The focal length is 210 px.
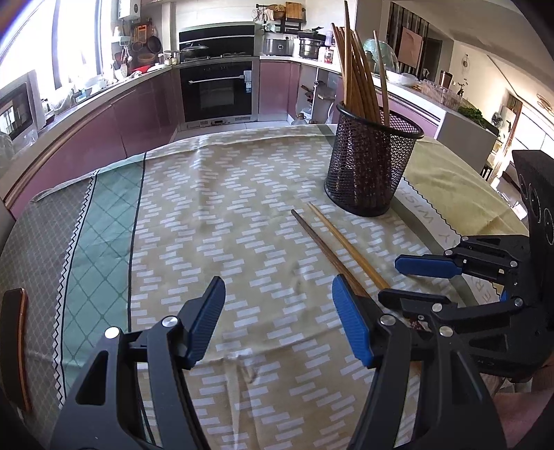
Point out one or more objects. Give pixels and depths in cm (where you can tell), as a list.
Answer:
- black mesh holder [371,166]
- oven [218,90]: 185.6 cm

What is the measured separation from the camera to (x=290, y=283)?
153 mm

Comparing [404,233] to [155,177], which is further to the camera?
[155,177]

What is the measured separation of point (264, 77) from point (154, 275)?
2.337 meters

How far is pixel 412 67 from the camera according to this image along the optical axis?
2342 mm

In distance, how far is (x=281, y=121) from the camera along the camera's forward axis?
2251mm

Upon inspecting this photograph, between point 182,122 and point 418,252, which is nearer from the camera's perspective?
point 418,252

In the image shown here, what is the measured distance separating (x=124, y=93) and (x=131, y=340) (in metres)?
1.240

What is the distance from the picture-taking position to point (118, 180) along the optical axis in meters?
0.217

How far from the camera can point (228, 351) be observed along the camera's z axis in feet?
0.378

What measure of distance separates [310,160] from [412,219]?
15.0 centimetres

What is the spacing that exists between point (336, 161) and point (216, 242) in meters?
0.136

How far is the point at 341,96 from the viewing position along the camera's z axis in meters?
1.147

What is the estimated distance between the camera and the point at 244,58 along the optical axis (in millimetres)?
1658

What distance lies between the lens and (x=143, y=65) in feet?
4.936

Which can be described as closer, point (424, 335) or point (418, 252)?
point (424, 335)

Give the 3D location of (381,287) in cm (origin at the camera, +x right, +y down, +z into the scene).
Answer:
(8.2, 5.1, 15.0)

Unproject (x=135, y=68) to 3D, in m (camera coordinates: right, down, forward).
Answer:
(-1.530, -1.677, 1.421)
